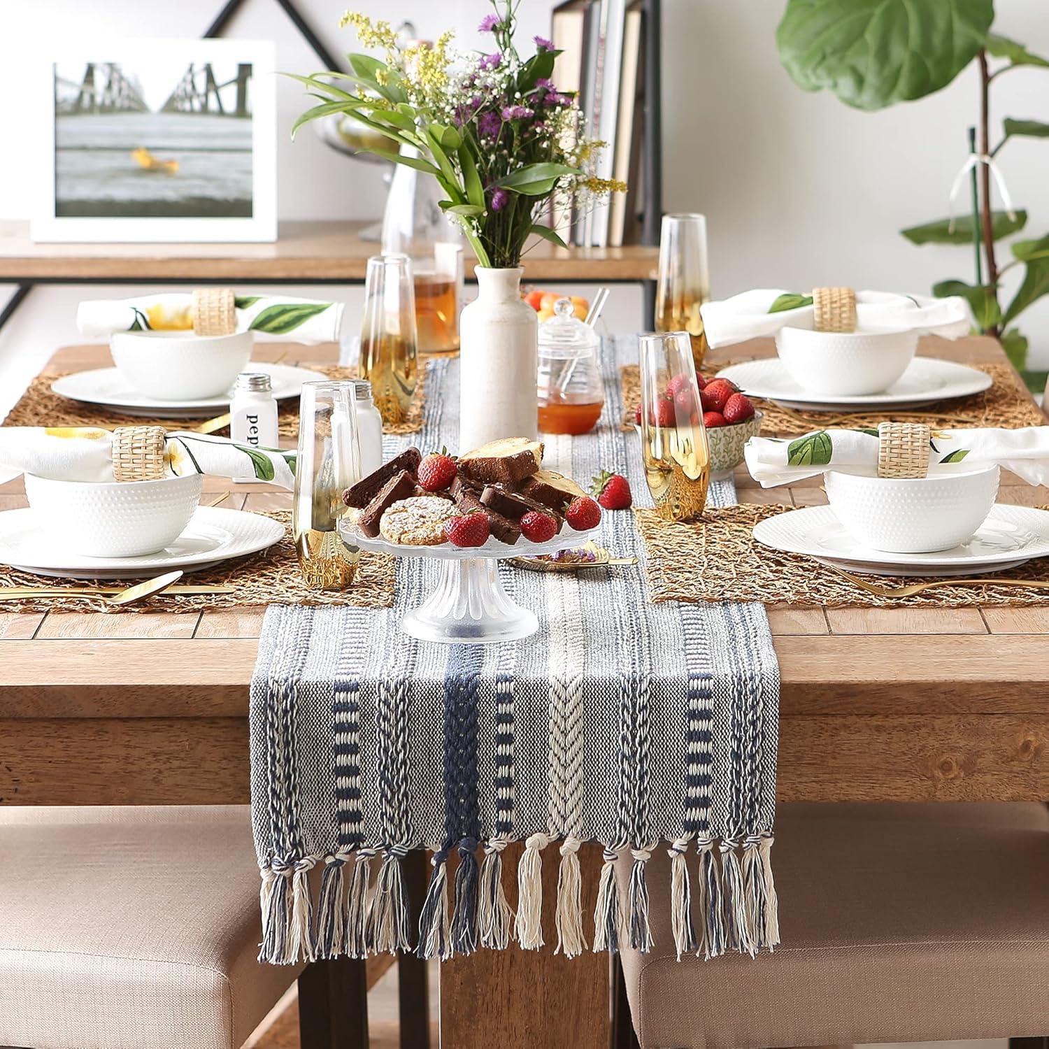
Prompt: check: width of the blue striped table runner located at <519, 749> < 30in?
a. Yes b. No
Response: a.

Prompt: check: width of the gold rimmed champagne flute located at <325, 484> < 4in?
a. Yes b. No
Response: a.

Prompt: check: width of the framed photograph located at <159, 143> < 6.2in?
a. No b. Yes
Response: a.

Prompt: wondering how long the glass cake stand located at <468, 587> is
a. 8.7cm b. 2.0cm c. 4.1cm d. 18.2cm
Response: d.

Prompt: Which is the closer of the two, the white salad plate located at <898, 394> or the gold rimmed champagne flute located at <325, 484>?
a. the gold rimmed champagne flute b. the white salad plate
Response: a.

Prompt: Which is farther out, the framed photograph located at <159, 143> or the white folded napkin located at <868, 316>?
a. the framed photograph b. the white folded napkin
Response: a.

